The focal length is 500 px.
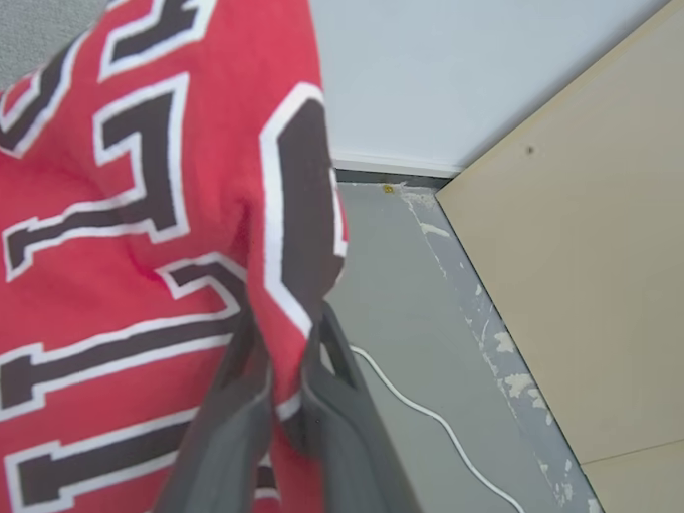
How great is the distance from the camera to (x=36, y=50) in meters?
0.246

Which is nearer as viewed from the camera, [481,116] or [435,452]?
[435,452]

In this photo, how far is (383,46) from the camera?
0.616 metres

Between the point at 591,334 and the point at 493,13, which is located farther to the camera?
the point at 591,334

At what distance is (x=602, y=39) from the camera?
2.486 ft

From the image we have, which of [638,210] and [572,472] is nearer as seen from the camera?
[638,210]

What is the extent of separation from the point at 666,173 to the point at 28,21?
0.774m

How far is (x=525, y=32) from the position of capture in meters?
0.685

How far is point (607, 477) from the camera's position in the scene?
842mm

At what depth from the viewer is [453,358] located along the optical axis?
0.824 m

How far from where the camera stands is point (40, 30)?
10.11 inches

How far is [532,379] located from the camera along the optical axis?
91.7cm

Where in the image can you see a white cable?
[466, 453]

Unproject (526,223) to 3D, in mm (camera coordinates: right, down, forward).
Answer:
(319, -57, 887)

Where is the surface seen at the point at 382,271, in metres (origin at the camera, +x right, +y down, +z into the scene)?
(0.067, 0.025, 0.838)

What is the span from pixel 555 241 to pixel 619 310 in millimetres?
147

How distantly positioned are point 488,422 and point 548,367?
179mm

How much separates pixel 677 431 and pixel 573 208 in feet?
1.237
